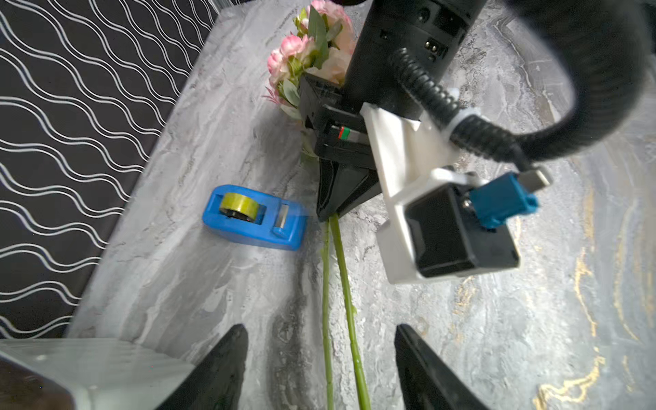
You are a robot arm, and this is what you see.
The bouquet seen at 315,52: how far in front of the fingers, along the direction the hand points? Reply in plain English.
Depth-wise, along the approach, the bouquet seen at 315,52 lies in front of the fingers by 0.173 metres.
